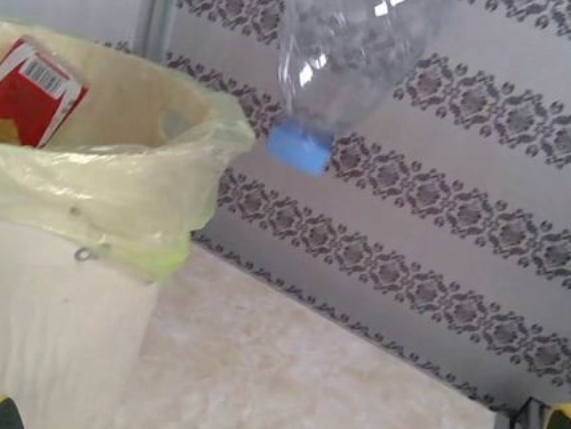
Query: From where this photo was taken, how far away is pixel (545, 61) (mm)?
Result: Looks like 606 mm.
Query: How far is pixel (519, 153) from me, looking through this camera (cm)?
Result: 64.6 cm, roughly.
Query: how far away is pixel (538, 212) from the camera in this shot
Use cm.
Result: About 65.4 cm.
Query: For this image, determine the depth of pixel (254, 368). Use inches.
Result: Around 23.9 in.
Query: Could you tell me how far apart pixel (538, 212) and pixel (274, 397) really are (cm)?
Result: Around 39.4 cm, point to point.
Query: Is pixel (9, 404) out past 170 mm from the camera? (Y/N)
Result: N
